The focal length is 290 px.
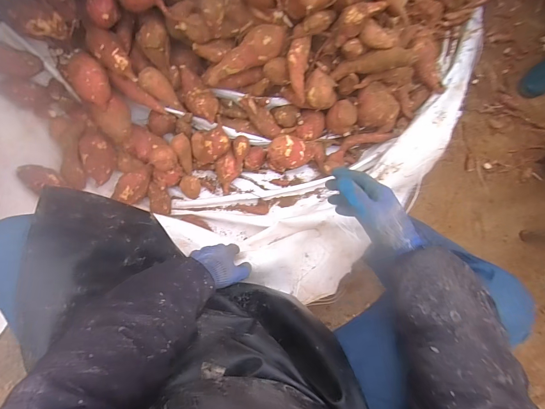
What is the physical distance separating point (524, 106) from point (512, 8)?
38.9 cm

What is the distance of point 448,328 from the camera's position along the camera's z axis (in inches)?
13.13

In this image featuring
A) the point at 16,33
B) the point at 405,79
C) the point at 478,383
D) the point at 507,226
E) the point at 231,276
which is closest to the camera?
the point at 478,383

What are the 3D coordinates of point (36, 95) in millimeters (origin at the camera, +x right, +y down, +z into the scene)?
(-553, -256, 687)

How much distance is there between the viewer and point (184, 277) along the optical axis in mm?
437

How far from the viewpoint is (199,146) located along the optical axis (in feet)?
2.81

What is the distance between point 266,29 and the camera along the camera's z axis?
0.66 metres

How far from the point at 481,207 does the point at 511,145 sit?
0.719 feet

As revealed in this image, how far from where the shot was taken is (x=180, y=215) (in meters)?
0.84

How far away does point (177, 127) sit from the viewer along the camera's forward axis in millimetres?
814

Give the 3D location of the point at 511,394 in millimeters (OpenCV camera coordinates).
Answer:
(247, 197, 303)

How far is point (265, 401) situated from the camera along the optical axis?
311 mm

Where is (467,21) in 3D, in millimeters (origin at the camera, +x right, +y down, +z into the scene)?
(644, -602, 963)

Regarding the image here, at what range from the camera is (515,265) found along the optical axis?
3.157 feet

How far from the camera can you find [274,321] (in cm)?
52.5

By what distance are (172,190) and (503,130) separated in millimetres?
1083

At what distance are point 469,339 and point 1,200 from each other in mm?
867

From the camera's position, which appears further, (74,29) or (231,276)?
(74,29)

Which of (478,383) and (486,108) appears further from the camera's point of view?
(486,108)

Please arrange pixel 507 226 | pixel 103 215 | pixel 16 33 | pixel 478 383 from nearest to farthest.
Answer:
pixel 478 383
pixel 103 215
pixel 16 33
pixel 507 226

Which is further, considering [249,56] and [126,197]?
[126,197]

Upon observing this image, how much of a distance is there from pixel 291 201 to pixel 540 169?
0.80 m

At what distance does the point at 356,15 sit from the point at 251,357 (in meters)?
0.72
